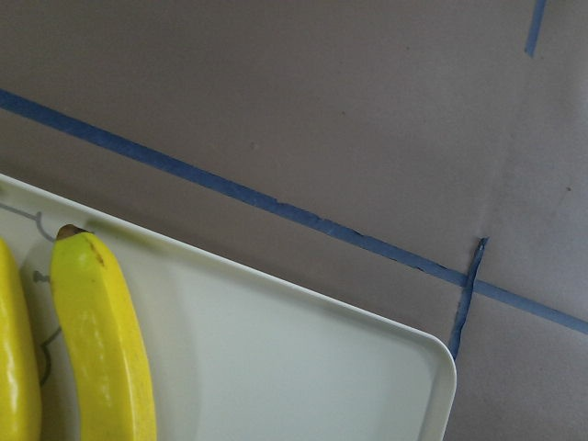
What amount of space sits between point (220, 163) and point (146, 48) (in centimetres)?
8.4

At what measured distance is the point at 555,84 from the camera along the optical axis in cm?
37.7

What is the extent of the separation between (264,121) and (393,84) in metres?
0.108

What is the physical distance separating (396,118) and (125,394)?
254mm

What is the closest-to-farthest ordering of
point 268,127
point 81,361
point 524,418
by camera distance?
point 81,361 < point 268,127 < point 524,418

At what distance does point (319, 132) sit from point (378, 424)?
20.7 centimetres

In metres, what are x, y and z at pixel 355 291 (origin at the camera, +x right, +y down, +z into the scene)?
(0.043, 0.048, 0.300)

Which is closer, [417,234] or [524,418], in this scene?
[417,234]

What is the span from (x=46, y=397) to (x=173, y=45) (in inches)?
8.73

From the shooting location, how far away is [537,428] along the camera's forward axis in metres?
0.347

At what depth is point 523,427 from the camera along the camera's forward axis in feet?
1.122

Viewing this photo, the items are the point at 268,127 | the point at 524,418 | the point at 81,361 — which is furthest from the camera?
the point at 524,418

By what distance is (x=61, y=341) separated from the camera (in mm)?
243

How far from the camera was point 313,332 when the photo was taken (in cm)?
28.6

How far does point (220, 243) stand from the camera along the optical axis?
0.892 ft

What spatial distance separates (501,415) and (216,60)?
0.340 metres

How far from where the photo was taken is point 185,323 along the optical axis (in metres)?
0.261

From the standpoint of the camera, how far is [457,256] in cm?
33.1

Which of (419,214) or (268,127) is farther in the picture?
(419,214)

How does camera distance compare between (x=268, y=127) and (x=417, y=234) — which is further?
(x=417, y=234)

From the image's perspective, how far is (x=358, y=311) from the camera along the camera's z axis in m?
0.291

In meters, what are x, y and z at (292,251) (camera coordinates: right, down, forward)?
(-0.001, 0.019, 0.287)

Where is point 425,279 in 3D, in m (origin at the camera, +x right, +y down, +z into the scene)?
(0.098, 0.043, 0.320)
